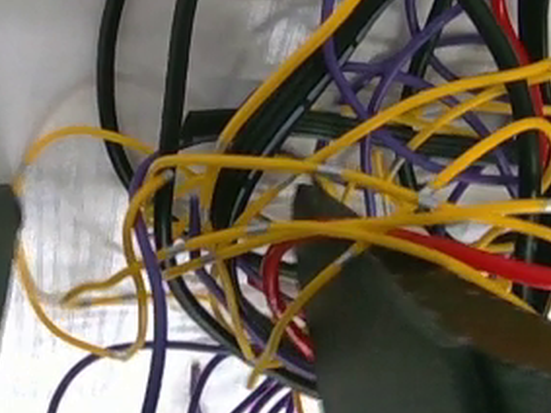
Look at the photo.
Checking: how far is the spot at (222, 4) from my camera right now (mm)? Roughly 138 millimeters.
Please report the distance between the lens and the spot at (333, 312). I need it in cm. Roughly 11.9 centimeters.
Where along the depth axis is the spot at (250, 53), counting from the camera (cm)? Roughly 14.4 centimeters.
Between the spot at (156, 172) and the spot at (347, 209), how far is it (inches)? Roughly 1.3 inches.
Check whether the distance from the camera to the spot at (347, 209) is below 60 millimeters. No.
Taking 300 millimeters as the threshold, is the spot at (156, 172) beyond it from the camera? No.
